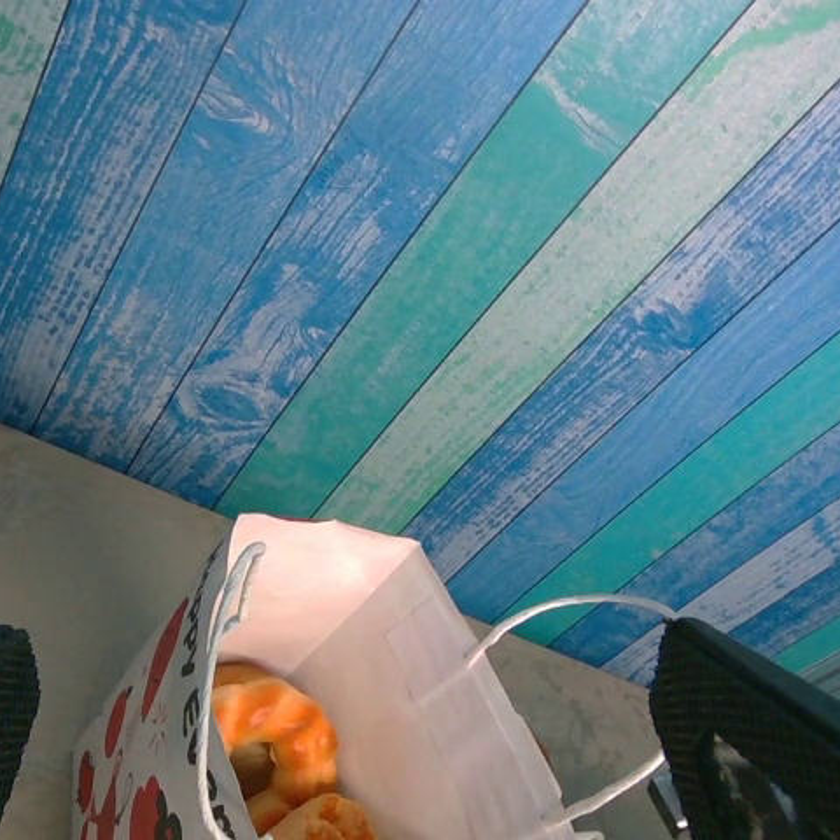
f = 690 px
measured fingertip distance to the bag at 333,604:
31.2cm
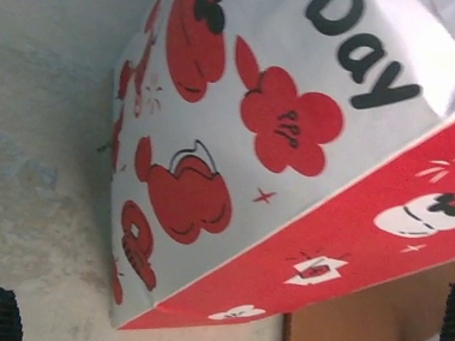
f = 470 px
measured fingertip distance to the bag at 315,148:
7.6cm
